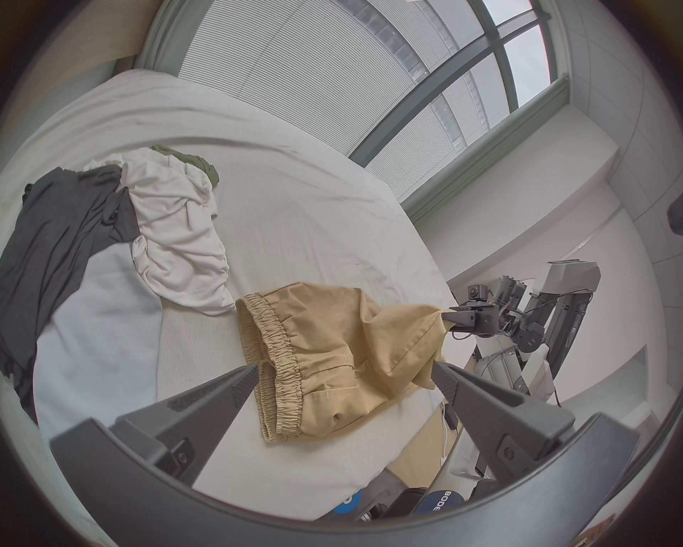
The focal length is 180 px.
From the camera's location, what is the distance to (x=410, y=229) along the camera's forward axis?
1.168m

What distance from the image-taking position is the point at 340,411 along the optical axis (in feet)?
0.553

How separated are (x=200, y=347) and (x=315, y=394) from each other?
0.492 feet

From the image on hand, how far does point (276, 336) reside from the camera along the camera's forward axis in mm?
202

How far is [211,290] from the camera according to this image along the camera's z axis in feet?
0.715

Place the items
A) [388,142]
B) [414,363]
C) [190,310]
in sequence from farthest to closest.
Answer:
[388,142] → [414,363] → [190,310]

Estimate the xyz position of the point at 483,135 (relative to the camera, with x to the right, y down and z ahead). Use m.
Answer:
(1.340, -1.301, 1.201)

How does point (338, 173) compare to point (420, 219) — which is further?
point (420, 219)

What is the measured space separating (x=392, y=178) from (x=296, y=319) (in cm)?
175.0

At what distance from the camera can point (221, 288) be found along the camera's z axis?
229 millimetres

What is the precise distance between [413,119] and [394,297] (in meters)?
1.412

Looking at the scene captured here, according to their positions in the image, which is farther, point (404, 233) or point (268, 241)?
point (404, 233)

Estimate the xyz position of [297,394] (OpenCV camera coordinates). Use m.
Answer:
(-0.049, 0.134, 0.180)

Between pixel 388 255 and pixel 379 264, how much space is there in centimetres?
11.2

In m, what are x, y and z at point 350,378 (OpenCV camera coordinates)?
(0.011, 0.124, 0.202)

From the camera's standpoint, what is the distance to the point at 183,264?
0.654 feet

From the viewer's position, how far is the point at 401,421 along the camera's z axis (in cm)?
30.6

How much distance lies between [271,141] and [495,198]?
81.41 inches

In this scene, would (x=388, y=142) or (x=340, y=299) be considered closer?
(x=340, y=299)

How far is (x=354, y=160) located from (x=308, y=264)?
133.6 centimetres

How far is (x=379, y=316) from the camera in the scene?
0.291 metres

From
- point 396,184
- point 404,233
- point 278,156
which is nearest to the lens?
point 278,156

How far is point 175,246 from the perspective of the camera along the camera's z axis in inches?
7.54
